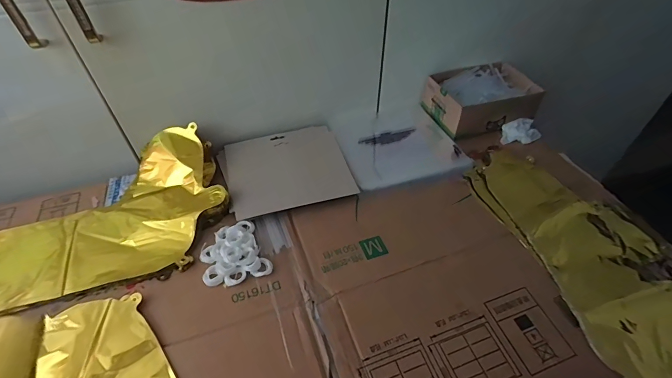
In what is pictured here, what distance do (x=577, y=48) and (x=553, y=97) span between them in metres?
0.197

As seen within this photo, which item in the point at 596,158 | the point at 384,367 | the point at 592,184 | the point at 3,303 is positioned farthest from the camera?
the point at 596,158

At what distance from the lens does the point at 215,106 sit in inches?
25.90

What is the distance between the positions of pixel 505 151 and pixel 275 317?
50.1 centimetres

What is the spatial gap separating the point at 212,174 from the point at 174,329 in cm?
26.8

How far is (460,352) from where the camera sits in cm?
42.6

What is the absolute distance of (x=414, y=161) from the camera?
68.2cm

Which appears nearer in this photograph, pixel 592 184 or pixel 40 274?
pixel 40 274

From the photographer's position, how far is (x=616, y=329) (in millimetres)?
444

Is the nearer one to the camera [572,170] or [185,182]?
[185,182]

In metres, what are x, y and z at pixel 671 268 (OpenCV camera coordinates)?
(0.494, 0.116, 0.525)

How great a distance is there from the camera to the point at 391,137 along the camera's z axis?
69.3 cm

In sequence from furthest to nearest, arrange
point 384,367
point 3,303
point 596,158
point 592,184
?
point 596,158 > point 592,184 > point 3,303 > point 384,367

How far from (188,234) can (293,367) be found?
0.239 metres

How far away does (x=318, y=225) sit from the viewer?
0.543 m

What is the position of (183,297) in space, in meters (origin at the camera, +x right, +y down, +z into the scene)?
(-0.199, 0.142, 0.465)

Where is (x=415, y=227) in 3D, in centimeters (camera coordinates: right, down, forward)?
(12.4, 5.9, 55.8)

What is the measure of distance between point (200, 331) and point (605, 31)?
0.599 meters

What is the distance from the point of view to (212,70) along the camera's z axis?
2.060 feet

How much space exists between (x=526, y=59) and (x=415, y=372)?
0.603m

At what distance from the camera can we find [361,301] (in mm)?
458

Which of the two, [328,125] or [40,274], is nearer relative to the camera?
[40,274]

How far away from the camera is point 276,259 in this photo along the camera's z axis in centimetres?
50.4
